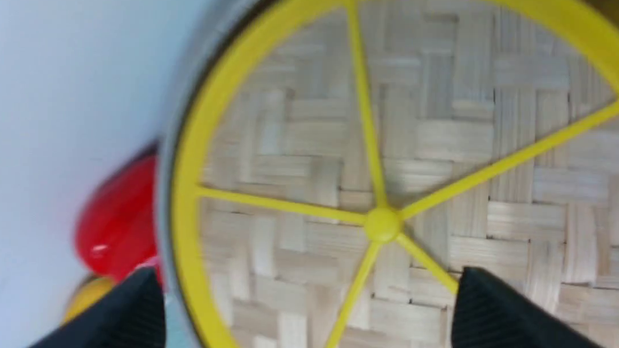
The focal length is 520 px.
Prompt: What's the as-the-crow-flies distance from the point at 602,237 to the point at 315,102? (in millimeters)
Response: Roughly 127 millimeters.

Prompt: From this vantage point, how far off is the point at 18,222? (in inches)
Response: It's 11.4 inches away.

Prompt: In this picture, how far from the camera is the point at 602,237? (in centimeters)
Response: 19.1 centimeters.

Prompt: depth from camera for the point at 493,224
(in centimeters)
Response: 20.4 centimeters or so.

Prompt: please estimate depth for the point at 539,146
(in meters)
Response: I'd say 0.197 meters.

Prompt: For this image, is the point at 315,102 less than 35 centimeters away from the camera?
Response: yes

